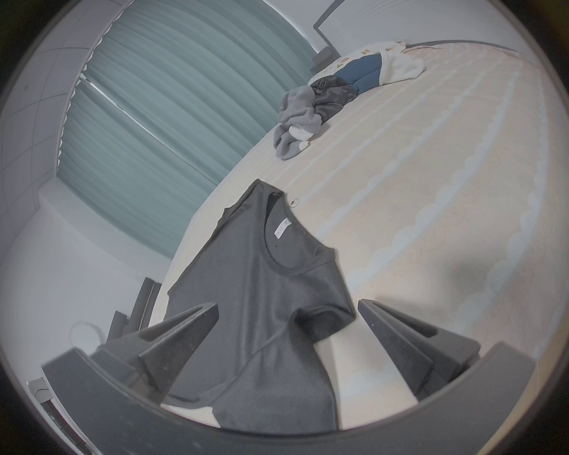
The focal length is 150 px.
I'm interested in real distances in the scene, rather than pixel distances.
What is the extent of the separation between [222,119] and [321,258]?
5.371 feet

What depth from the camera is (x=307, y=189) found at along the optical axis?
0.837 ft

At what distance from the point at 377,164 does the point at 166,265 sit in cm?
307.1

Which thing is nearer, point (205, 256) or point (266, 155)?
point (205, 256)

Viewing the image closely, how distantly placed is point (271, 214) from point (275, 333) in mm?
190

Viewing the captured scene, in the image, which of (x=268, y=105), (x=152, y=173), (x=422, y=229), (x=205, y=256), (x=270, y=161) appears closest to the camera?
(x=422, y=229)

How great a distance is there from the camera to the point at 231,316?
0.681ft

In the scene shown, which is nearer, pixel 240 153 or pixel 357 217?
pixel 357 217

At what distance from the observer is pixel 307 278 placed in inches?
6.22

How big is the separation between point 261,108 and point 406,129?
148.9 centimetres

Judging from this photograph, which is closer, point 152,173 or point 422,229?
point 422,229

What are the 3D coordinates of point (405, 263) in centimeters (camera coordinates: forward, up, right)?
(10.2, -2.8, 9.7)

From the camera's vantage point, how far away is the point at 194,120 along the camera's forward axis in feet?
3.85

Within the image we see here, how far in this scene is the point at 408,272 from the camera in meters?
0.10

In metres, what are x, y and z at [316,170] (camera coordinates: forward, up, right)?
(0.268, 0.104, 0.059)

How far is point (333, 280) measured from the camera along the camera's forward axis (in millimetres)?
137

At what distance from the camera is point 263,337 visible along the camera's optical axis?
0.15 meters

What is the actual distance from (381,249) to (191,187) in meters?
1.95

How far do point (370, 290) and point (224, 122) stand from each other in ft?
5.52

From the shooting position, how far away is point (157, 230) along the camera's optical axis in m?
1.92

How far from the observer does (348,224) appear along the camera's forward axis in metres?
0.16

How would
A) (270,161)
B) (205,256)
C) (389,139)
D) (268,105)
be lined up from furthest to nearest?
(268,105) → (270,161) → (205,256) → (389,139)

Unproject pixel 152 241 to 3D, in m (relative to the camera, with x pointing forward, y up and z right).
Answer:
(2.027, -0.226, -2.146)
